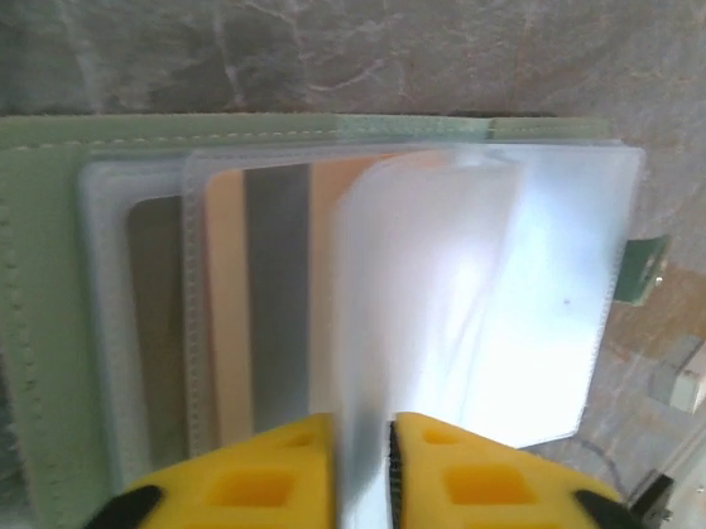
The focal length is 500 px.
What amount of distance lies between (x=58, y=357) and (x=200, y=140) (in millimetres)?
41

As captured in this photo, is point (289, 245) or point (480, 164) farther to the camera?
point (480, 164)

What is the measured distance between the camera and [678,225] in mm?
256

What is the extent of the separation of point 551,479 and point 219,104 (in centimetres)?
7.5

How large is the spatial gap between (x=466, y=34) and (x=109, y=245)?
9.0cm

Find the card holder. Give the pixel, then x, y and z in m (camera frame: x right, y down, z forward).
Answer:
(25, 326), at (-0.049, 0.009, 0.074)

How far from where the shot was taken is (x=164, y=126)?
0.254 ft

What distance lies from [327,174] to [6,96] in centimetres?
4.7

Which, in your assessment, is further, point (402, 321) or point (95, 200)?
point (402, 321)

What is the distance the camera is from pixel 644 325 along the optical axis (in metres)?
0.269

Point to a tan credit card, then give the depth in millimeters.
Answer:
(225, 301), 81 millimeters

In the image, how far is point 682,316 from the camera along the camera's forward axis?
31.8cm

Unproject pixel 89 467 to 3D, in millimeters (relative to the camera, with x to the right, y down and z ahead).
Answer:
(-46, 36, 88)

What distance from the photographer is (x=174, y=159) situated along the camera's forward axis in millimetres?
74

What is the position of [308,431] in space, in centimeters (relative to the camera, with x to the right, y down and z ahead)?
(-0.7, 2.7, 8.1)

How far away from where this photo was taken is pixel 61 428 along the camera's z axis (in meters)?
0.083

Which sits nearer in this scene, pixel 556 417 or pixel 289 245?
pixel 289 245

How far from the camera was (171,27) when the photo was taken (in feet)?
0.242

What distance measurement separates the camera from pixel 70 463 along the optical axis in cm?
8.5
